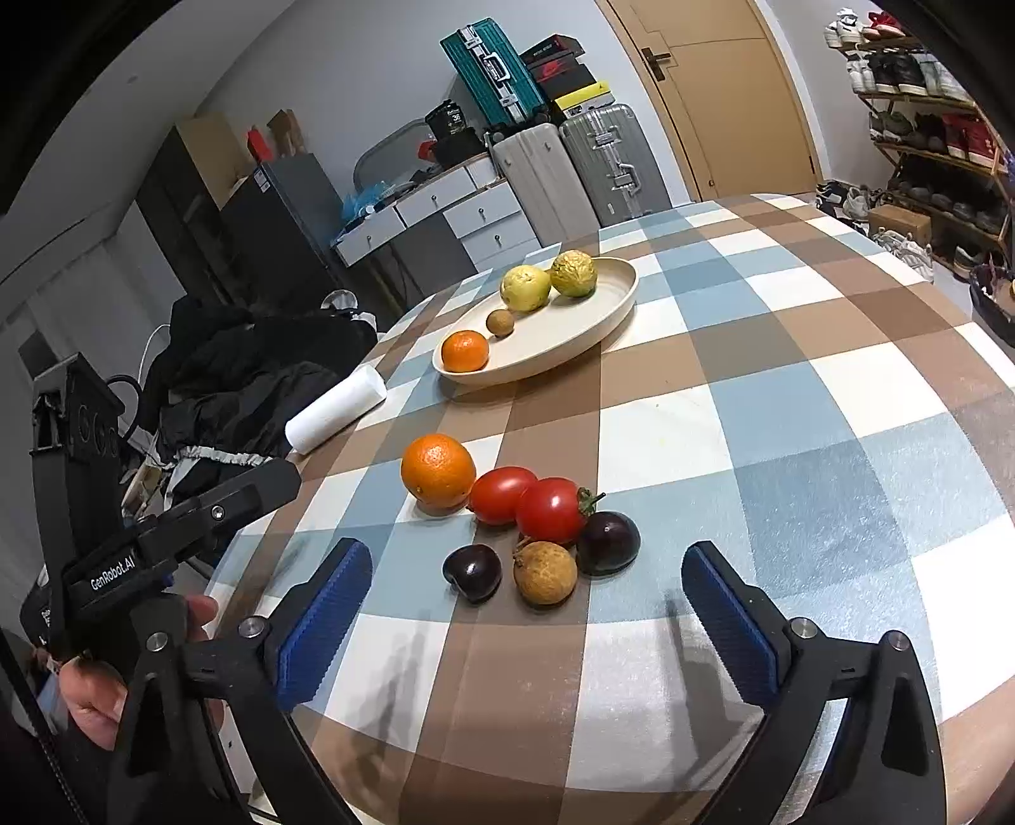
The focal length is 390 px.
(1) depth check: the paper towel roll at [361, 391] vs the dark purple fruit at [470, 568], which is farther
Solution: Farther: the paper towel roll
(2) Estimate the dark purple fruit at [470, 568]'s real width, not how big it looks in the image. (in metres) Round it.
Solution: That'd be about 0.03 metres.
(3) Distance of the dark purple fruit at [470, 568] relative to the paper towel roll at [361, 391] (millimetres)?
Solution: About 312 millimetres.
